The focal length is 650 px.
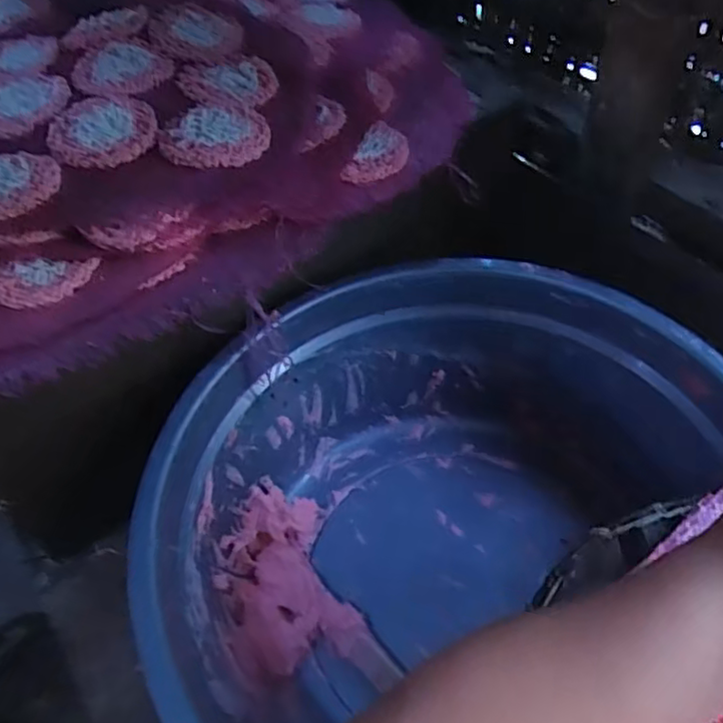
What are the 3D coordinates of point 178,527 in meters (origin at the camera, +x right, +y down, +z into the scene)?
(-0.120, 0.109, 0.425)

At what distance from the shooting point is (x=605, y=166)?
1.936ft

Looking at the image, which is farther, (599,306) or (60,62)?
(60,62)

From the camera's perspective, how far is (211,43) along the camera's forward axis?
22.30 inches

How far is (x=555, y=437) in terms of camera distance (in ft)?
1.879

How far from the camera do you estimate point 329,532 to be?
57.0cm

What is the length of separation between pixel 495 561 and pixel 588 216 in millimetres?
324

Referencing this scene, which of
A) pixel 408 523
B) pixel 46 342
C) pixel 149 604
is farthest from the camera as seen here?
pixel 408 523

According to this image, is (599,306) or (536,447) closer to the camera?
(599,306)

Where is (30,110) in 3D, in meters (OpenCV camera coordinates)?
(-0.256, -0.194, 0.500)

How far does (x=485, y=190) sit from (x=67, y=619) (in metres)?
0.511

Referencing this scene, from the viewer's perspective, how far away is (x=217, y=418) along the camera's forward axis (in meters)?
0.471

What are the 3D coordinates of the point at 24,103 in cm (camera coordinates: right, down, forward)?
(-26.4, -20.2, 50.7)

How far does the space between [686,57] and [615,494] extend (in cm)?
42.3

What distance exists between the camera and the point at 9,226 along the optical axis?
427 millimetres

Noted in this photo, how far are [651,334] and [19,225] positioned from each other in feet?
1.473

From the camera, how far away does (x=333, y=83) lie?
1.806ft

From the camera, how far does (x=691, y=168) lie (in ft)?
2.105

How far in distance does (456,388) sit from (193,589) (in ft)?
0.975

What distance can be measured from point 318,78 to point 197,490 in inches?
13.98

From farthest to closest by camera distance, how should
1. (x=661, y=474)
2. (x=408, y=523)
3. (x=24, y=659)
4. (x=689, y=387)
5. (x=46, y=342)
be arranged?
1. (x=24, y=659)
2. (x=408, y=523)
3. (x=661, y=474)
4. (x=689, y=387)
5. (x=46, y=342)

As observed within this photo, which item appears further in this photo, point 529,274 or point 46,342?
point 529,274

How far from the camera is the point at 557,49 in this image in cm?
74.1
